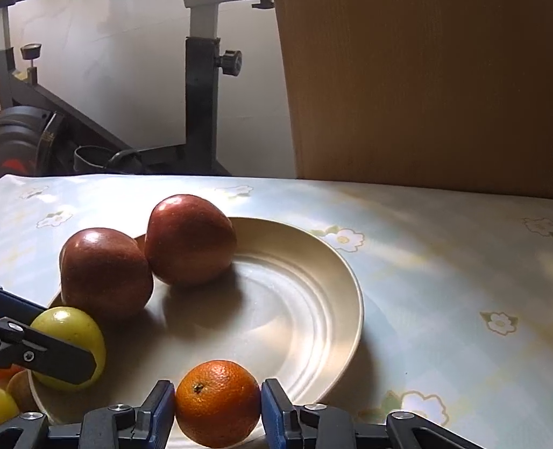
Query: What is the depth value of the small orange at column 217, row 403?
Result: Looks like 12.0 centimeters.
Query: What is the depth value of the flowered tablecloth at column 477, row 297?
Result: Looks like 24.2 centimeters.
Query: What is the depth value of the exercise bike at column 201, row 90?
Result: Looks like 76.6 centimeters.
Query: What is the depth value of pixel column 316, row 92?
Result: Looks like 40.2 centimeters.
Query: What is the depth value of the cream plate at column 289, row 297?
Result: Looks like 24.7 centimeters.
Query: What is the depth value of pixel column 306, row 335?
Result: Looks like 21.8 centimeters.
Query: Depth to pixel column 217, row 201, please.
Result: That's 39.2 centimeters.
Query: Estimate, in the real 3D scene, the distance from the flowered tablecloth at column 477, row 297 to the cream plate at column 289, row 297.
Result: Around 12.8 centimeters.
